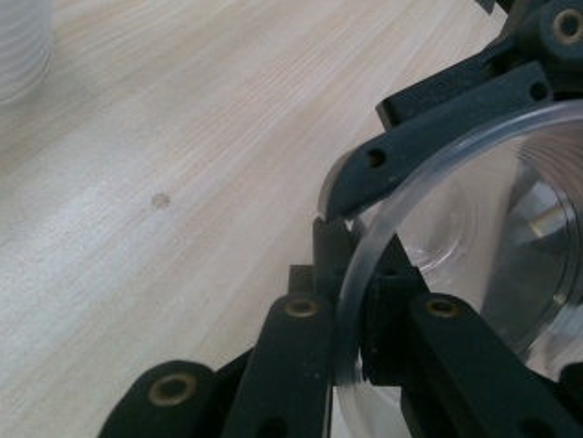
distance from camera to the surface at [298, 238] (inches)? Around 6.7 in.
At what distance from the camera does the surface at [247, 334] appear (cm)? Its depth is about 14.4 cm.
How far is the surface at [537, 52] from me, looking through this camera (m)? Its depth is about 0.059 m.
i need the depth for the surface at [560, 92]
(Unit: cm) Roughly 6.0 cm from the viewpoint.
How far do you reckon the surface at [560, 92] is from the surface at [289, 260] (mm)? Straight line: 118 mm.
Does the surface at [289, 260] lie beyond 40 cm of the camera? no
